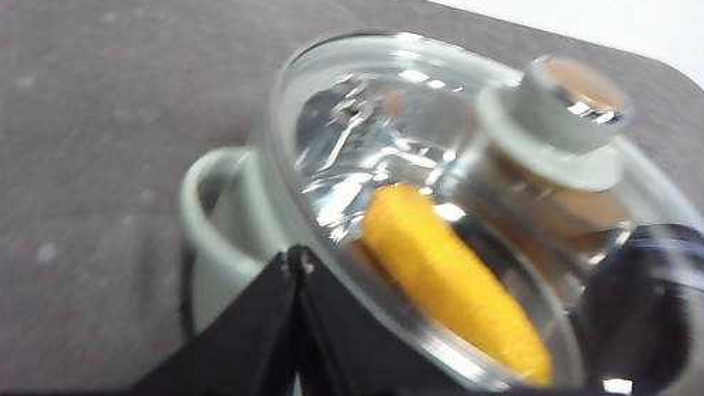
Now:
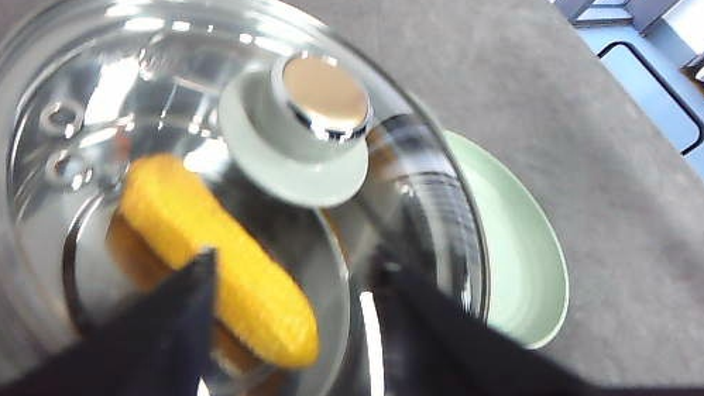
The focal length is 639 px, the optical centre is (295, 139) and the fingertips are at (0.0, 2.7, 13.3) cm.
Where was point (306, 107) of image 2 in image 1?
[568, 90]
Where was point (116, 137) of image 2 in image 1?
[365, 183]
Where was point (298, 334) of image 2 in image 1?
[531, 363]
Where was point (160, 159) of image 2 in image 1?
[402, 185]
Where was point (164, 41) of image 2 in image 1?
[420, 96]
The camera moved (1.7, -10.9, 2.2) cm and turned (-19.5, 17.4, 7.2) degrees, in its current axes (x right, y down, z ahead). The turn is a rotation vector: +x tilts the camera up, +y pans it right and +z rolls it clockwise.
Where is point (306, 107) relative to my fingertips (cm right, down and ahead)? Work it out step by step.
In image 1: (568, 90)
Lens distortion: small
Without the rotation = (568, 90) rotated by (19.5, -17.4, -7.2) degrees = (350, -155)
Parallax in y = -155 - 107 = -262 px
Pixels from centre = -155 - 139 = -294 px
Depth = (focal length * move down - pixels from centre * move ahead) / parallax = (639 * (-10.9) - (-294) * 2.2) / (-262) = (-6965.1 - (-646.8)) / (-262) = -6318.3 / (-262) = 24.1 cm
Right of the camera = (x - centre x) * depth / focal length = (306 - 295) * 24.1 / 639 = 0.4 cm
Down from the camera = (y - centre y) * depth / focal length = (107 - 139) * 24.1 / 639 = -1.2 cm
From the fingertips = (right, down, depth) - fingertips = (0.4, -1.2, 24.1) - (0.0, 2.7, 13.3) = (0.4, -3.9, 10.8) cm
Between the fingers? no
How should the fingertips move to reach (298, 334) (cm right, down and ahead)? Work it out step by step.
In image 1: (531, 363)
Lens distortion: small
Without the rotation = (531, 363) rotated by (19.5, -17.4, -7.2) degrees = (330, 114)
Parallax in y = 114 - 334 = -220 px
Pixels from centre = 114 - 139 = -25 px
Depth = (focal length * move down - pixels from centre * move ahead) / parallax = (639 * (-10.9) - (-25) * 2.2) / (-220) = (-6965.1 - (-55)) / (-220) = -6910.1 / (-220) = 31.4 cm
Right of the camera = (x - centre x) * depth / focal length = (298 - 295) * 31.4 / 639 = 0.1 cm
Down from the camera = (y - centre y) * depth / focal length = (334 - 139) * 31.4 / 639 = 9.6 cm
From the fingertips = (right, down, depth) - fingertips = (0.1, 9.6, 31.4) - (0.0, 2.7, 13.3) = (0.1, 6.9, 18.1) cm
Between the fingers? no
